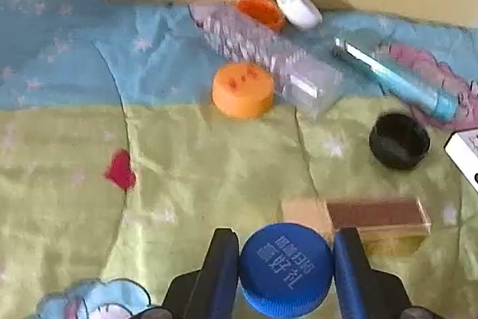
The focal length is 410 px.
> Ranking the objects by how close they appear to the image's bottom edge, closest first, does the orange cap near 242,88 rank above the blue bottle cap near 286,262?
No
> If you pan a magnifier upward starting at the photo's bottom edge, which of the orange cap near 242,88 or the blue bottle cap near 286,262 does it pass over first?
The blue bottle cap
> Does `assert z(the blue bottle cap near 286,262) <= z(the orange cap near 242,88)` pass, with z the distance along the camera's optical axis?
Yes
> If you ran a tape measure from the lens to each object, which of the orange cap near 242,88 or the blue bottle cap near 286,262 would give the smaller reading?
The blue bottle cap
